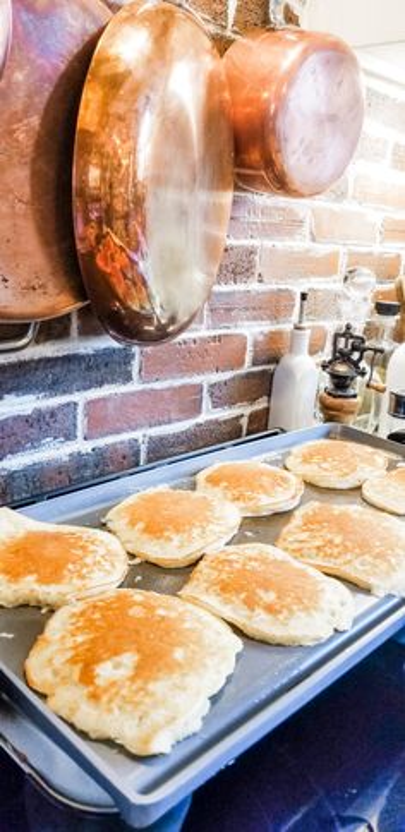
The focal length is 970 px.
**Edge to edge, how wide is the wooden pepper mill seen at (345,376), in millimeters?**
Around 76 millimeters

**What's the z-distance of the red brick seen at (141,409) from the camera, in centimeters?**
Around 126.9 centimeters

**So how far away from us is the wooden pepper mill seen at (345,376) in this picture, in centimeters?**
Around 140.8 centimeters

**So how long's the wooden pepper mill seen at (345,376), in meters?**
Around 0.143 meters

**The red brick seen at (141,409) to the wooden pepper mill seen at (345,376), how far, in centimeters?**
Around 32.2 centimeters

